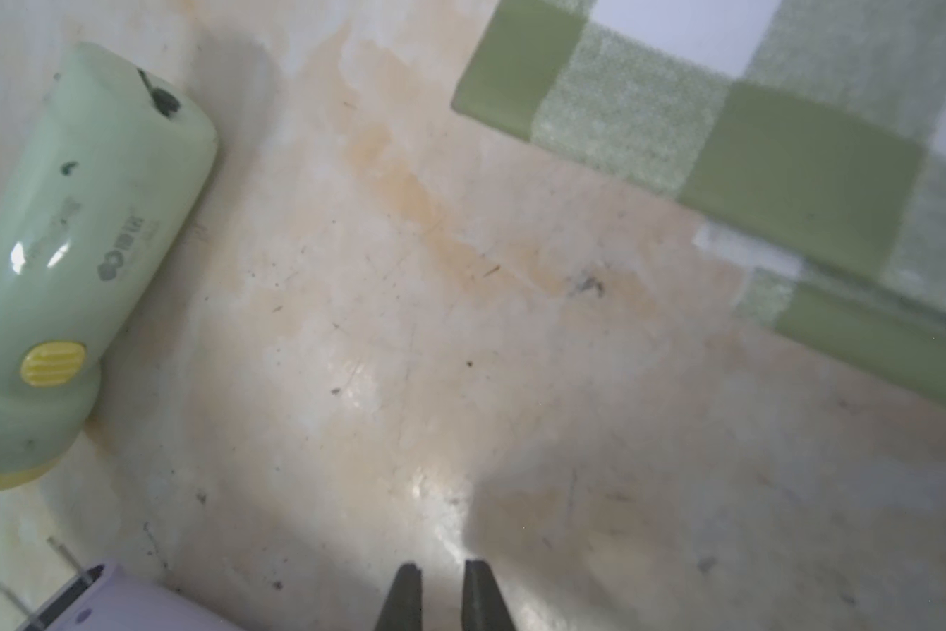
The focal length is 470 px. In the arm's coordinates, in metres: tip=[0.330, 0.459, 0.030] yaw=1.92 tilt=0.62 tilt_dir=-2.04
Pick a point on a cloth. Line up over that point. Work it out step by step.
Cloth: pixel (827, 41)
Spot straight below the gripper: (472, 543)
Gap right in the image: about 0.059 m
Gap up in the image: about 0.086 m
Image right, in the arm's axes = (cos(yaw), sin(yaw)) = (cos(1.92), sin(1.92)) = (-0.342, 0.940)
Image up, in the arm's axes = (-sin(yaw), cos(yaw)) = (-0.940, -0.342)
Move = gap right * image right + gap up * image up = 0.059 * (-0.342, 0.940) + 0.086 * (-0.940, -0.342) = (-0.101, 0.026) m
Goal = tip + move = (0.330, 0.459) + (-0.101, 0.026) = (0.229, 0.485) m
Length of the move = sqrt((-0.101)^2 + 0.026^2) = 0.104 m
Already lined up (within 0.02 m)? 0.104 >= 0.02, so no
